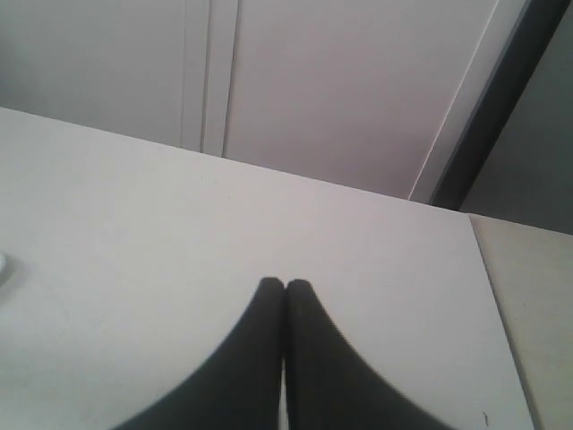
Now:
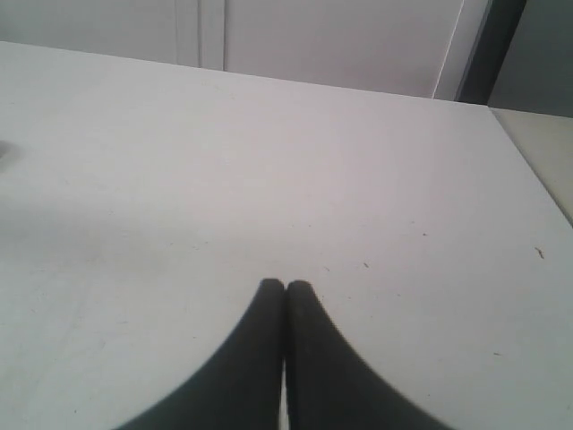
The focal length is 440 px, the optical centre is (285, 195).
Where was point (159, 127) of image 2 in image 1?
[160, 239]
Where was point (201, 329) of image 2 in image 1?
out of view
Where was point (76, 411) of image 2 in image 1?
out of view
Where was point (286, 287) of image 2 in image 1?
on the gripper
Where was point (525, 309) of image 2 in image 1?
out of view
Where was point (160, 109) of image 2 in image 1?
[162, 213]
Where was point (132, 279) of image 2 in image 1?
out of view
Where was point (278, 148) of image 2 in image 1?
[269, 269]
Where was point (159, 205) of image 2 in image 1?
[153, 348]
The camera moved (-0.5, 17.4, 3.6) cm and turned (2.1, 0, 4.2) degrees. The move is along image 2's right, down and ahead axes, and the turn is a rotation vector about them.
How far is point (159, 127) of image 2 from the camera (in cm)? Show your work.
In image 1: (160, 239)
Lens distortion: small
Without the rotation = (160, 239) rotated by (-2.1, 0, -4.2) degrees = (164, 264)
Disparity in y = 264 - 127 = 137 px
Pixels from centre = 264 - 195 = 69 px
Depth = (focal length * move down - pixels from centre * move ahead) / disparity = (440 * 17.4 - 69 * 3.6) / 137 = (7656 - 248.4) / 137 = 7407.6 / 137 = 54.1 cm
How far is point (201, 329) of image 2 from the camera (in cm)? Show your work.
In image 1: out of view, so can't triangulate
Estimated depth ≈ 30.8 cm
